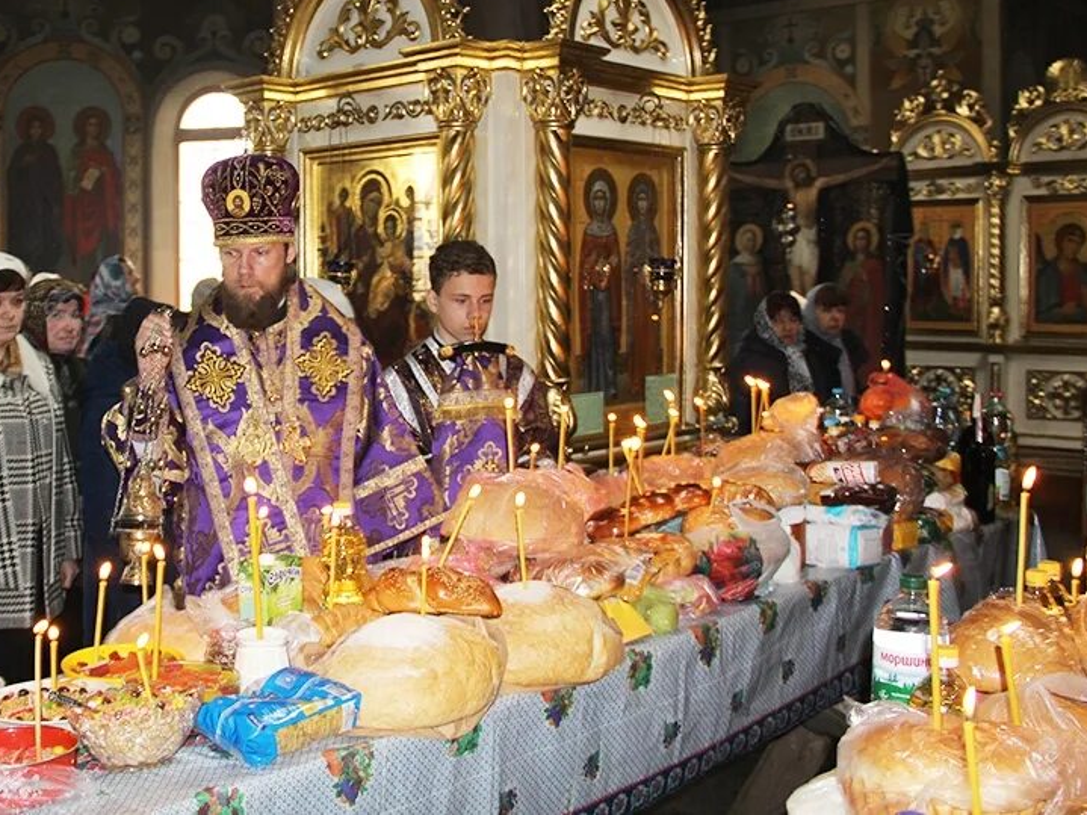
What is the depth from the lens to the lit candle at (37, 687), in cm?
192.3
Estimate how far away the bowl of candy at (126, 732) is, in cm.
196.1
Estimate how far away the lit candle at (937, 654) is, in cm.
182.6
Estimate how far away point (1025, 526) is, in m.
2.51
